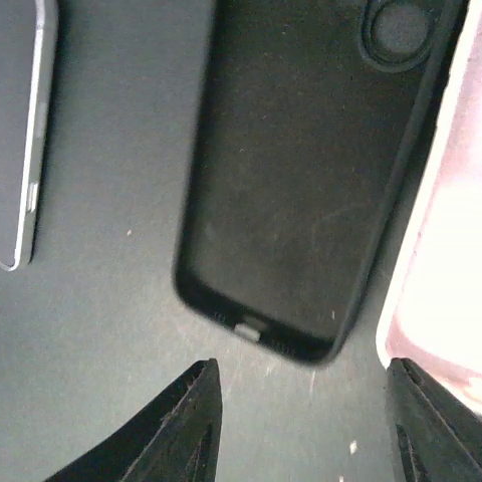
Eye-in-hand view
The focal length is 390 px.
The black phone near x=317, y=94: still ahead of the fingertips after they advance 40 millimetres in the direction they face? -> yes
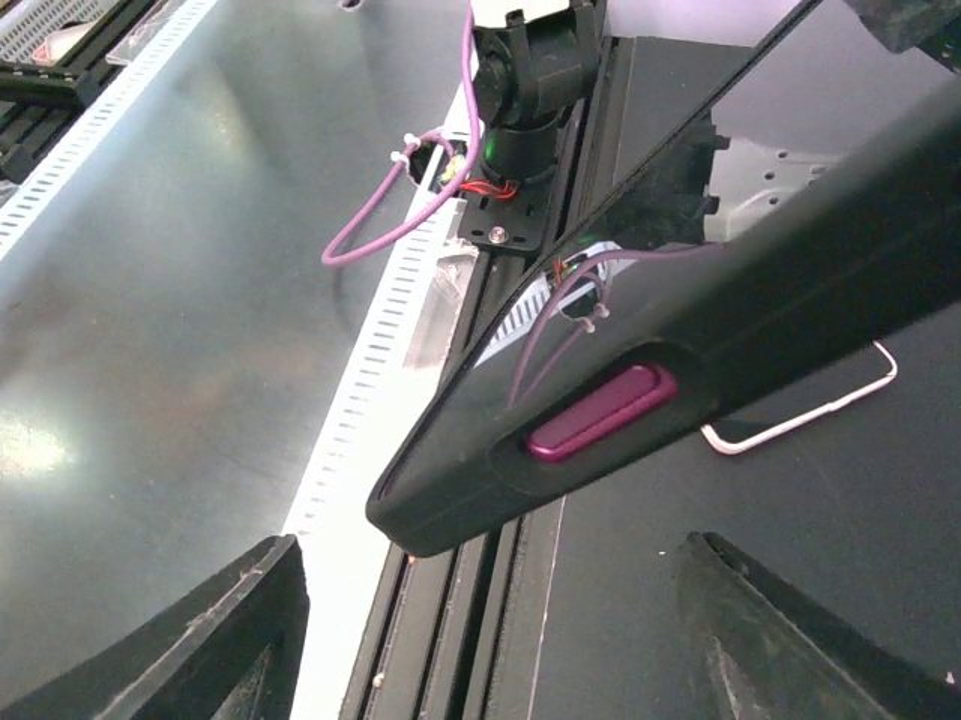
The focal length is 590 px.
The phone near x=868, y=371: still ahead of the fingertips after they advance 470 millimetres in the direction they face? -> no
